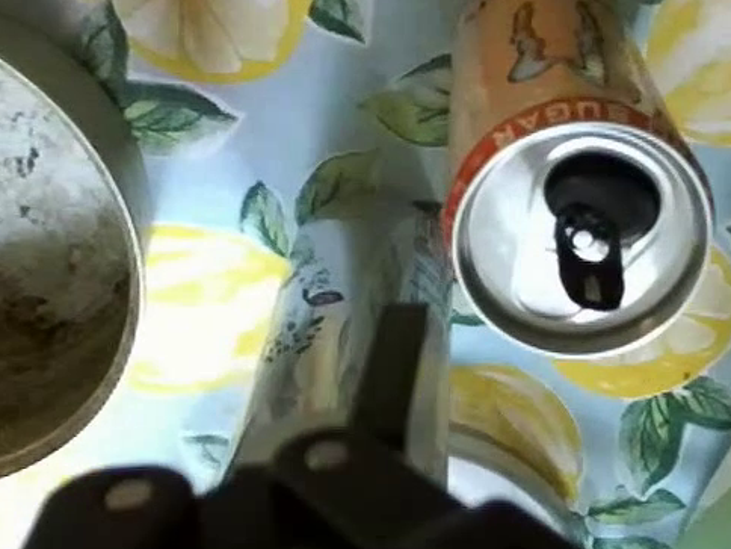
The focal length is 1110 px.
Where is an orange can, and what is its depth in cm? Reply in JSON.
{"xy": [577, 214], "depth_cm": 22.6}
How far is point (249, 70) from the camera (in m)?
0.37
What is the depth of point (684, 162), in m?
0.22
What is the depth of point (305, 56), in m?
0.36
